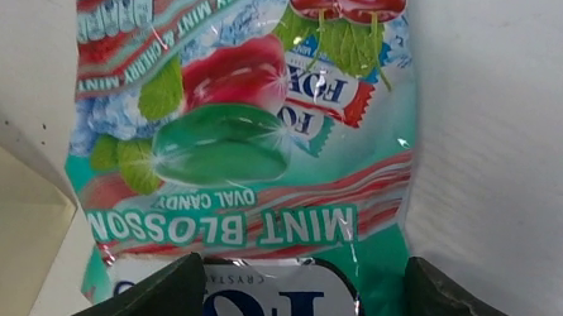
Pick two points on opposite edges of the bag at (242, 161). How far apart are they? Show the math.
Real size ≈ 11.8 cm
Endpoints: (66, 165), (411, 159)
Size in the image = √((411 - 66)² + (165 - 159)²) = 345 px
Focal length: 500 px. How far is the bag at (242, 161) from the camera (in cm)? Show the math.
Depth = focal length · real size / size in the image = 500 · 11.8 / 345 = 17.1 cm
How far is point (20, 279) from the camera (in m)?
0.22
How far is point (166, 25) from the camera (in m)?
0.17
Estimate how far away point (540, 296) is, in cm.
15.0
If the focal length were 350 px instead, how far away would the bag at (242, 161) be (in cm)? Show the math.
Depth = focal length · real size / size in the image = 350 · 11.8 / 345 = 12.0 cm
